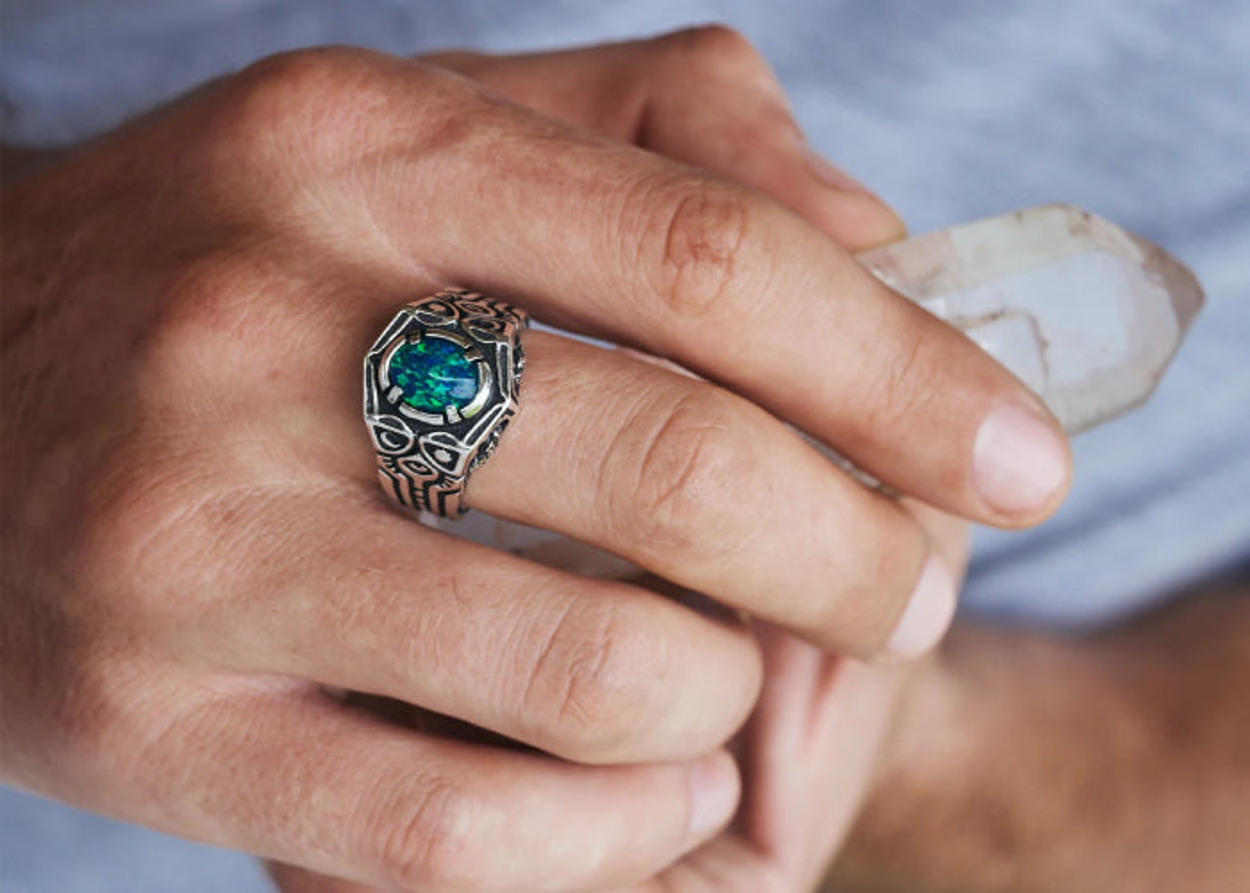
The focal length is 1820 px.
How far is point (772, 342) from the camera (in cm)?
20.1
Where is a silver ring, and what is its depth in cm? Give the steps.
Position in the image: (441, 395)
Opposite edges: (409, 506), (472, 292)
Size in pixels = sqrt((472 - 409)^2 + (506 - 292)^2) = 223 px
Physical size: about 2.4 cm
Depth = focal length * physical size / size in pixels = 1820 * 2.4 / 223 = 19.6 cm
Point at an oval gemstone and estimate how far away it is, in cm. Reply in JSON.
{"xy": [433, 375], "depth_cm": 19.2}
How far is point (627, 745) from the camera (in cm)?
20.4
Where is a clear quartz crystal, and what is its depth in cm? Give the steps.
Position in the image: (1018, 317)
Opposite edges: (456, 531), (1179, 263)
Size in pixels = sqrt((1179 - 456)^2 + (531 - 263)^2) = 771 px
Physical size: about 9.6 cm
Depth = focal length * physical size / size in pixels = 1820 * 9.6 / 771 = 22.7 cm
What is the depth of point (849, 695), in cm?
26.3
